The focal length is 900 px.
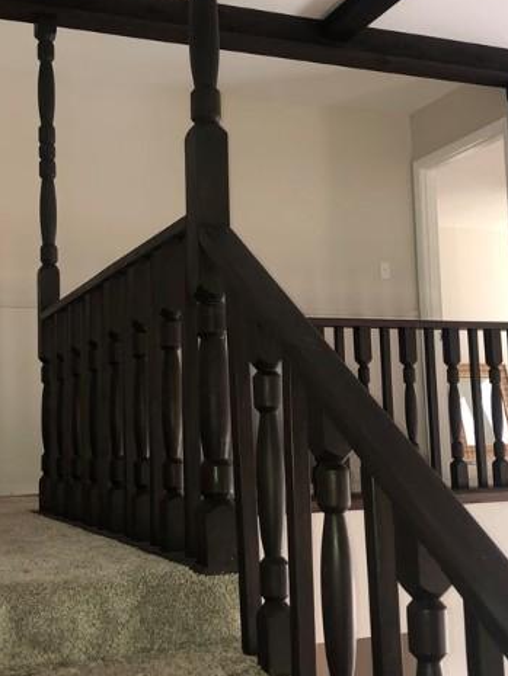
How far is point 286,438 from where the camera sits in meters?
1.59

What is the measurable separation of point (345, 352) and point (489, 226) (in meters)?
4.42

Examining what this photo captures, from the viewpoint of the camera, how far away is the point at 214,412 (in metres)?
1.97

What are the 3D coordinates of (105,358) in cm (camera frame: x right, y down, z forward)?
(-44, 6, 265)

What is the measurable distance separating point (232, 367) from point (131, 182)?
363 centimetres

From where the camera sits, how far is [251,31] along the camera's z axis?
4306 mm

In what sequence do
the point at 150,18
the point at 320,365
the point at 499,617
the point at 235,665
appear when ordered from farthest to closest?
the point at 150,18 → the point at 235,665 → the point at 320,365 → the point at 499,617

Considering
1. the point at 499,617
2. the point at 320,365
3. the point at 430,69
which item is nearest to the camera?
the point at 499,617

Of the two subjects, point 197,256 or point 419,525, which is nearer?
point 419,525

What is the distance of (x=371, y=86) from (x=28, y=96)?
2.12 meters

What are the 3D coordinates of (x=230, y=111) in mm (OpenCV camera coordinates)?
(-149, -1421, 5636)

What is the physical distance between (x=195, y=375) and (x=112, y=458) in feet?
2.17

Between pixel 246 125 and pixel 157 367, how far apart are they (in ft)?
12.1

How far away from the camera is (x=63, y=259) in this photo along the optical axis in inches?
200

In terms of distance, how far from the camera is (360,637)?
4.82 metres

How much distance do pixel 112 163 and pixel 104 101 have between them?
0.38 metres

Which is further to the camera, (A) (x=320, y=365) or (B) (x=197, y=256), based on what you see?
(B) (x=197, y=256)

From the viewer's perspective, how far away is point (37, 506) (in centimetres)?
375

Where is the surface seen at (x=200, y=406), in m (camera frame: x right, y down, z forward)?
(-0.12, 0.15, 1.99)

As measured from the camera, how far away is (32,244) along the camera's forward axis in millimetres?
5008

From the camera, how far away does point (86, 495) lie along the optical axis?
2.85m

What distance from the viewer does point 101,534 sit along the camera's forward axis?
2.66 m

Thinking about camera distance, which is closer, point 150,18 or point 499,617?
point 499,617
